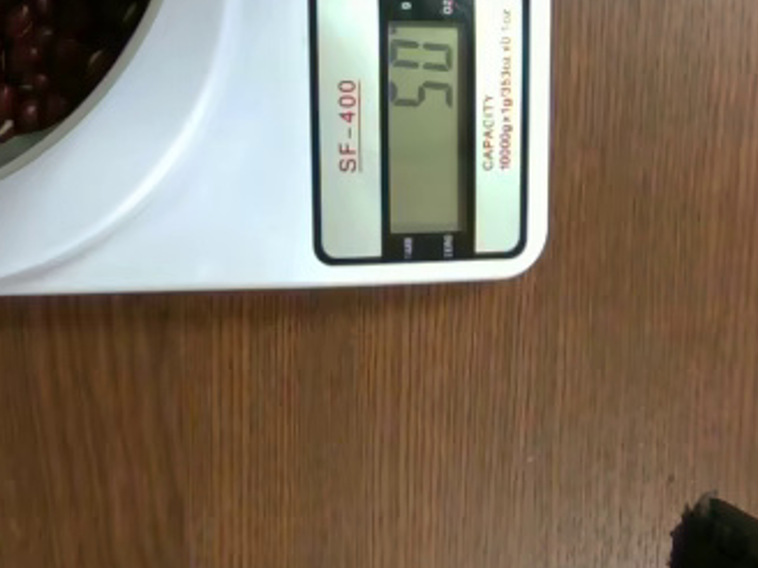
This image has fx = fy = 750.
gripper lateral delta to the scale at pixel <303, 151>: 0.8 centimetres left
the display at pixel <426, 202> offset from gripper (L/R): 2.3 centimetres right
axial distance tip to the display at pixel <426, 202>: 10.9 centimetres
